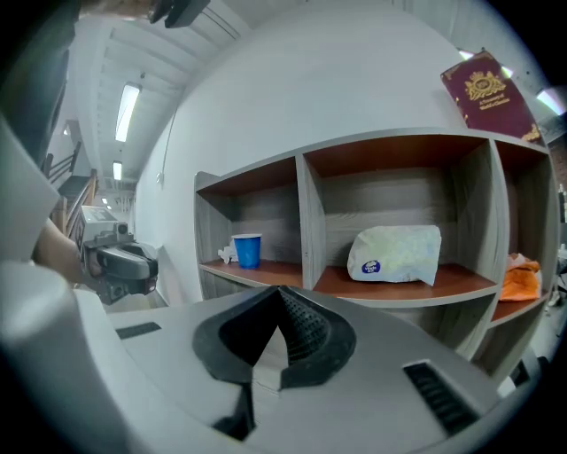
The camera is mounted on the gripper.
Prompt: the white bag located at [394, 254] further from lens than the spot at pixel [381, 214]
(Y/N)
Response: N

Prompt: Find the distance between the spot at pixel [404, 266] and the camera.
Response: 5.5 in

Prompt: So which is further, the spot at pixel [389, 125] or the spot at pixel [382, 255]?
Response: The spot at pixel [389, 125]

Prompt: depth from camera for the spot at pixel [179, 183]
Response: 30.2 in

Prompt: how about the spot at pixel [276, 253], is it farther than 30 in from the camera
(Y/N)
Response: N

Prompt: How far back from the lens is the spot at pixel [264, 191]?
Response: 15.3 in

